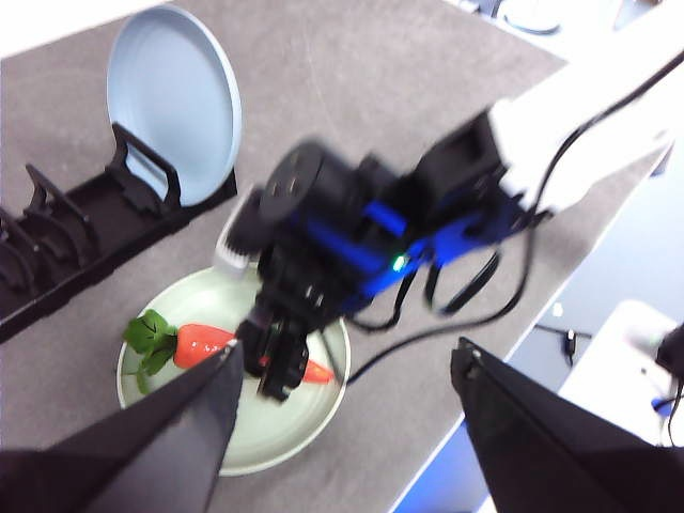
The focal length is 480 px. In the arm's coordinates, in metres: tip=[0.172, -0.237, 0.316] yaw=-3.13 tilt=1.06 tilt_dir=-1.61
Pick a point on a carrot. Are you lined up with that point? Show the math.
Carrot: at (198, 344)
Spot straight below the gripper: below the picture
Offset right in the picture ≈ -0.108 m
Offset up in the picture ≈ 0.147 m
Picture right, in the arm's axes = (cos(yaw), sin(yaw)) = (cos(-3.13), sin(-3.13)) = (-1.000, -0.012)
Picture up, in the arm's axes = (-sin(yaw), cos(yaw)) = (0.012, -1.000)
Move = offset right × picture right + offset up × picture up = -0.108 × (-1.000, -0.012) + 0.147 × (0.012, -1.000) = (0.110, -0.146) m
Target = tip + move = (0.172, -0.237) + (0.110, -0.146) = (0.282, -0.383) m
Distance to move = √(0.110² + (-0.146)²) = 0.183 m
Lined up (within 0.02 m)? 0.183 ≥ 0.02, so no
